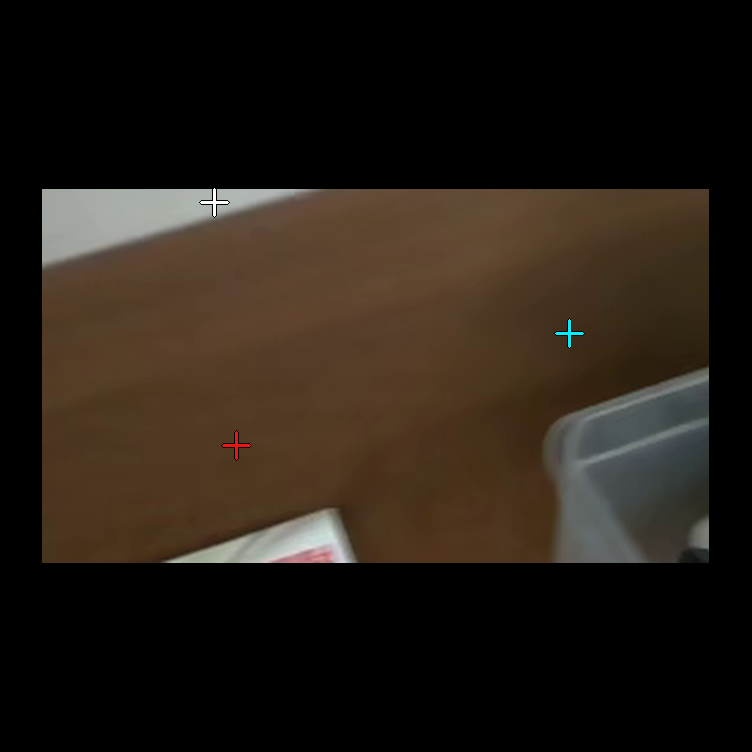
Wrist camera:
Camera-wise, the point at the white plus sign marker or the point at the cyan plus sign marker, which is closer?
the point at the cyan plus sign marker
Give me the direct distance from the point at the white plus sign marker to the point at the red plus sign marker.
0.230 m
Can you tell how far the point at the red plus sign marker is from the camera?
0.465 m
